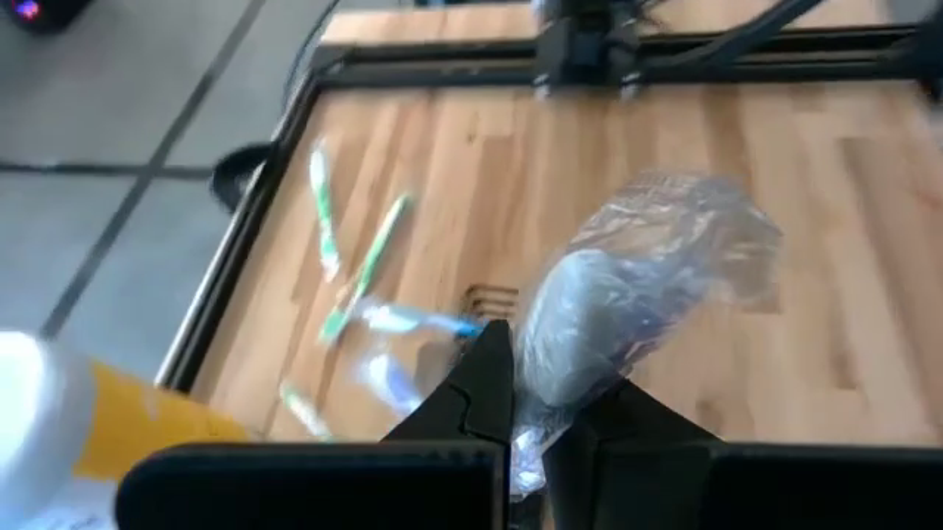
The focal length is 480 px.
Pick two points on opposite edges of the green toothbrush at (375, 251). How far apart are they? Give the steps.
Real size ~ 18.7 cm
Edges: (324, 342), (408, 196)
Apparent size = sqrt((408 - 324)**2 + (342 - 196)**2) = 168 px
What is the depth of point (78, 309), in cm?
162.5
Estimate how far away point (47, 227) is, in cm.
186.7
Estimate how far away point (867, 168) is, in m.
0.480
